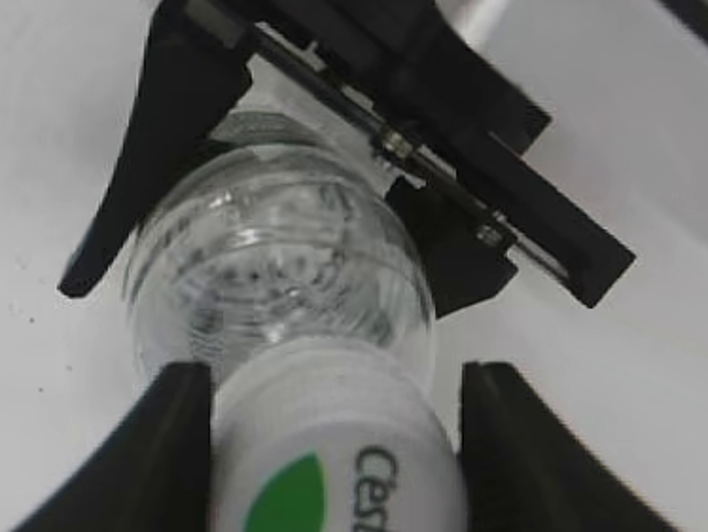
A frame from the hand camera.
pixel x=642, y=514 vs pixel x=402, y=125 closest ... pixel x=642, y=514
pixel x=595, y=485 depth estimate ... 9 cm
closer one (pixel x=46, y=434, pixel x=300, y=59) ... pixel x=300, y=59
